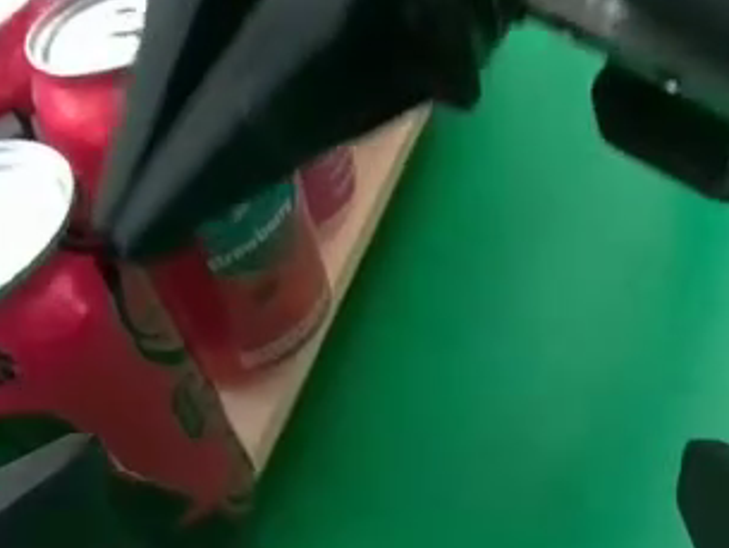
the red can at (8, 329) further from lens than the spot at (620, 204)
no

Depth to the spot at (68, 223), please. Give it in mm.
around 156 mm

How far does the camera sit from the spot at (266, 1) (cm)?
around 14.0 cm

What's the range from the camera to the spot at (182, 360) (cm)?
around 19.5 cm

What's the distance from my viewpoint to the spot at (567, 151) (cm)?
around 39.6 cm

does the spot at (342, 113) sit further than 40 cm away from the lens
no

